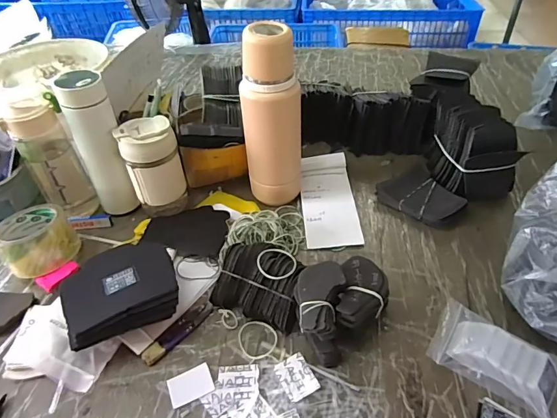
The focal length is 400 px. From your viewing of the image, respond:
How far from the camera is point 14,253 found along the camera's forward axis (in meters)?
0.55

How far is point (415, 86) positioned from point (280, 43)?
0.36 meters

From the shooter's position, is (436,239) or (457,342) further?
(436,239)

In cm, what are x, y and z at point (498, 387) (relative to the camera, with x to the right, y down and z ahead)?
(24.7, 19.9, 43.3)

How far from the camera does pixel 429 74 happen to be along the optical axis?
0.76 m

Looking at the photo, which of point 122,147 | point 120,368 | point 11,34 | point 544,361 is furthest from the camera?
point 11,34

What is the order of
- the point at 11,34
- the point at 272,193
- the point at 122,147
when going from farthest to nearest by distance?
the point at 11,34 → the point at 272,193 → the point at 122,147

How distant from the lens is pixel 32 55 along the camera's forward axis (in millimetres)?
767

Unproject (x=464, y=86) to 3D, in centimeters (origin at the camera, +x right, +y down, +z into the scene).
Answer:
(35.4, -23.3, 73.7)

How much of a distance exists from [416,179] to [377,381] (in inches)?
14.42

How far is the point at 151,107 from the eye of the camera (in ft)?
2.42

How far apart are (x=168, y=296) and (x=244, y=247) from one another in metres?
0.12

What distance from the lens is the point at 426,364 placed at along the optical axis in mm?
463

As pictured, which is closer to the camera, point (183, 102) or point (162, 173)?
point (162, 173)

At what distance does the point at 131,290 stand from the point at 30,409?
159 mm

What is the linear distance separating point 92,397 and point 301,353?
243mm

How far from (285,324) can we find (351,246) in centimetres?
17.6

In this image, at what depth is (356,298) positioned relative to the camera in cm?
46.8

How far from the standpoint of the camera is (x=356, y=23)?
2.31m

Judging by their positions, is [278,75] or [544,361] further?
[278,75]

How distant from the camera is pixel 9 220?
60.3cm

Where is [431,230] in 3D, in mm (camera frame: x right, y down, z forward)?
(248, 34, 632)

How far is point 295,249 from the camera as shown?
0.61 m
